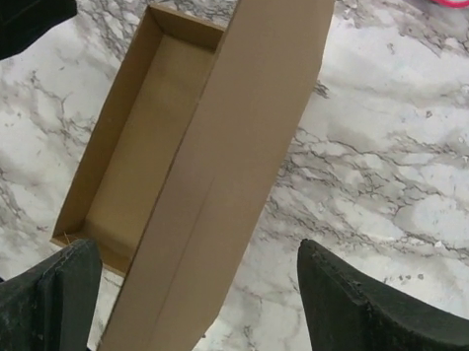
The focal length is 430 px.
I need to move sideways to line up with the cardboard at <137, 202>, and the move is 7.6 cm to the left.
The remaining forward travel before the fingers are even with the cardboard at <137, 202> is 21.5 cm.
